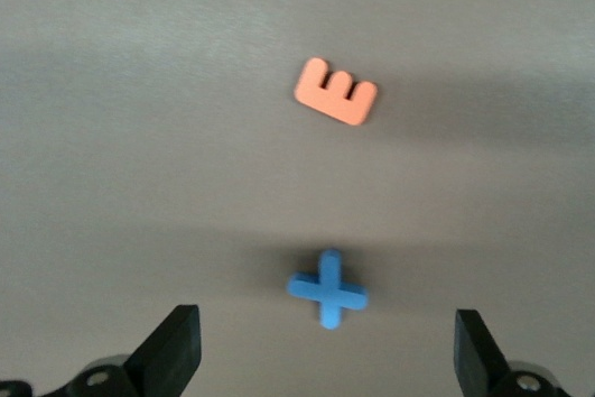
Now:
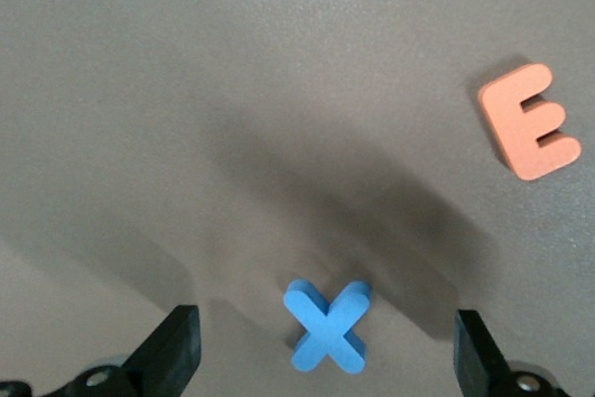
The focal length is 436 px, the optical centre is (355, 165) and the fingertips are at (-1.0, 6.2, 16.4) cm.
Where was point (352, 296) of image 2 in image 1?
[326, 261]
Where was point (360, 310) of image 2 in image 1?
[337, 266]
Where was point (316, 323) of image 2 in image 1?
[318, 293]
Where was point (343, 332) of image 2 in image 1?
[338, 286]
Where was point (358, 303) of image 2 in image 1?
[333, 263]
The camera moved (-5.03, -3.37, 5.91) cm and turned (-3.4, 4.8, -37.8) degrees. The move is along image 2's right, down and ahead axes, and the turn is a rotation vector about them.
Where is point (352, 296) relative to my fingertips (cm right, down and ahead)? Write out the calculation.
Match in image 1: (326, 261)
Lens distortion: small
With the camera's turn undone = (326, 261) rotated by (3.4, -4.8, 37.8) degrees = (247, 188)
Parallax in y = 188 - 296 = -108 px
Pixels from centre = 188 - 165 = 23 px
Depth = (focal length * move down - pixels from centre * move ahead) / parallax = (436 * (-3.37) - 23 * 5.91) / (-108) = (-1469.32 - 135.93) / (-108) = -1605.25 / (-108) = 14.9 cm
Right of the camera = (x - centre x) * depth / focal length = (352 - 355) * 14.9 / 436 = -0.1 cm
Down from the camera = (y - centre y) * depth / focal length = (296 - 165) * 14.9 / 436 = 4.5 cm
Offset = (right, down, depth) - fingertips = (-0.1, 4.5, 14.9) - (-1.0, 6.2, 16.4) = (0.9, -1.7, -1.5) cm
Between the fingers? no
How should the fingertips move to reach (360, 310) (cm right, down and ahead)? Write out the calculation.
Match in image 1: (337, 266)
Lens distortion: small
With the camera's turn undone = (337, 266) rotated by (3.4, -4.8, 37.8) degrees = (253, 198)
Parallax in y = 198 - 310 = -112 px
Pixels from centre = 198 - 165 = 33 px
Depth = (focal length * move down - pixels from centre * move ahead) / parallax = (436 * (-3.37) - 33 * 5.91) / (-112) = (-1469.32 - 195.03) / (-112) = -1664.35 / (-112) = 14.9 cm
Right of the camera = (x - centre x) * depth / focal length = (360 - 355) * 14.9 / 436 = 0.2 cm
Down from the camera = (y - centre y) * depth / focal length = (310 - 165) * 14.9 / 436 = 5.0 cm
Offset = (right, down, depth) - fingertips = (0.2, 5.0, 14.9) - (-1.0, 6.2, 16.4) = (1.2, -1.2, -1.5) cm
Between the fingers? maybe
